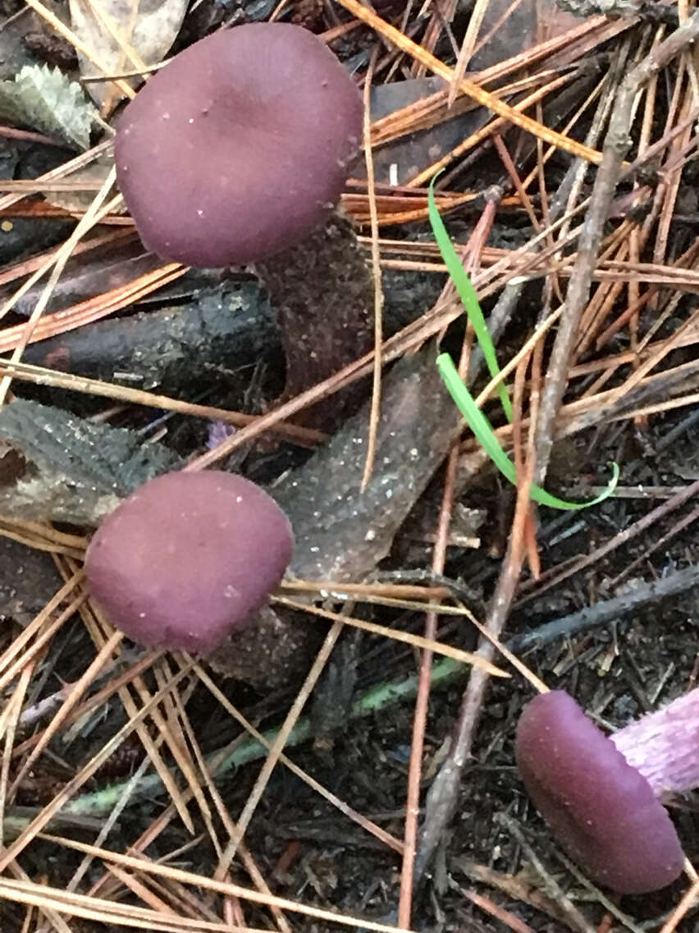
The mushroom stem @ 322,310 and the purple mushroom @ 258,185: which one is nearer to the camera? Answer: purple mushroom
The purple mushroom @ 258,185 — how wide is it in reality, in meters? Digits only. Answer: 0.032
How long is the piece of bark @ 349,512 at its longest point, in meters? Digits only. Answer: 0.059
